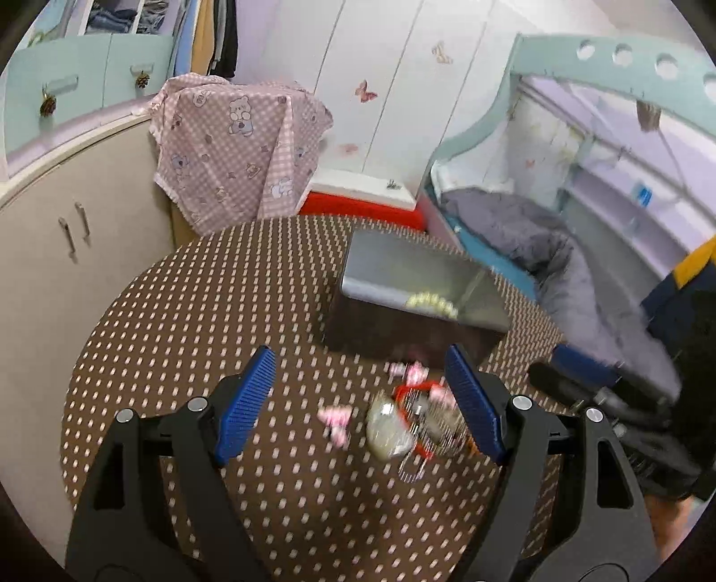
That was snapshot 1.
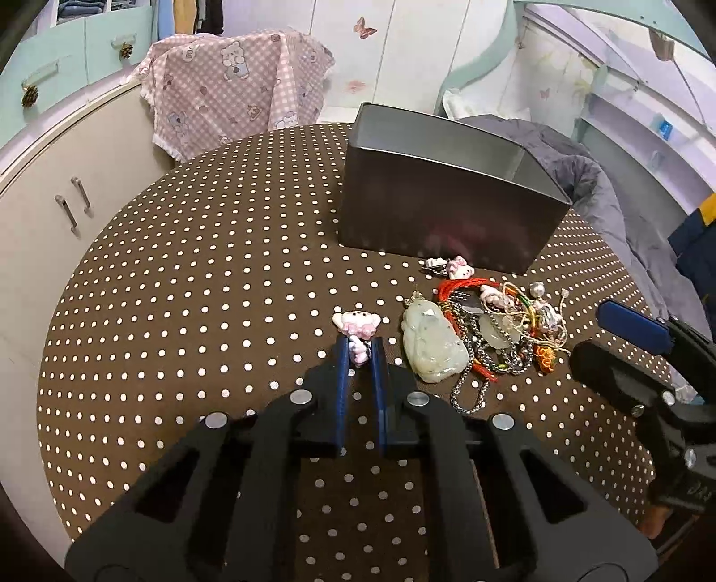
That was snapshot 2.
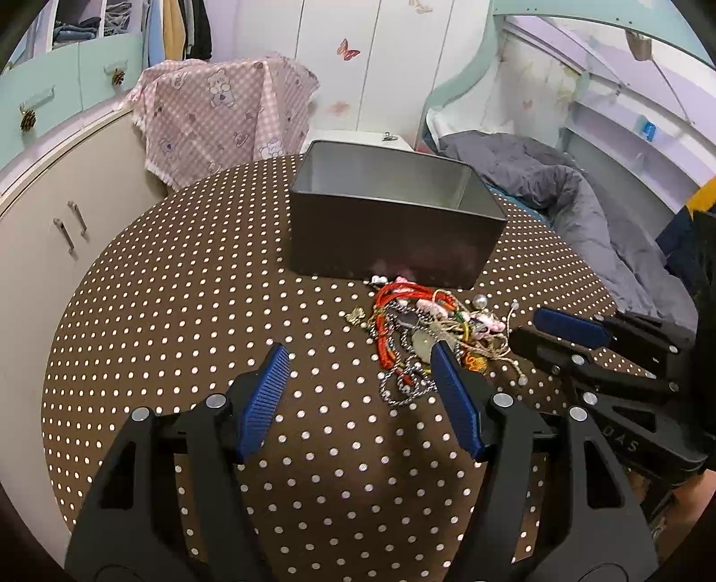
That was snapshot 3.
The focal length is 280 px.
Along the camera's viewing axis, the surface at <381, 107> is 1348 mm out.
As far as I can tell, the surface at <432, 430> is 127 mm from the camera.
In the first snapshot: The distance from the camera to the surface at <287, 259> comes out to 293 mm.
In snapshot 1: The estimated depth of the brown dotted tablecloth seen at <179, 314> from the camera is 198 mm.
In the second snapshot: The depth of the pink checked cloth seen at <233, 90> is 620 mm.
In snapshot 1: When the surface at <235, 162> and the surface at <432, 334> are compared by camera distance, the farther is the surface at <235, 162>.
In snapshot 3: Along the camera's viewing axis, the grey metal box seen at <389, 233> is 168 mm out.
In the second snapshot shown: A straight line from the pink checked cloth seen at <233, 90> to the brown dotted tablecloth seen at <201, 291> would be 794 mm long.
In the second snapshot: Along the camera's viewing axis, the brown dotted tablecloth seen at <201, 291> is 136 mm out.
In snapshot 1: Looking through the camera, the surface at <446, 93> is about 1255 mm away.
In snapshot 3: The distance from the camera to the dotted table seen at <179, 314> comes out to 154 mm.
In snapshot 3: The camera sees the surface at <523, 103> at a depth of 1294 mm.
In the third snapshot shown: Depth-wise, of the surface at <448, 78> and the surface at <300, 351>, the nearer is the surface at <300, 351>.
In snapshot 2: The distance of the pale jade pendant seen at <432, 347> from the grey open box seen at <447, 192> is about 78 mm.
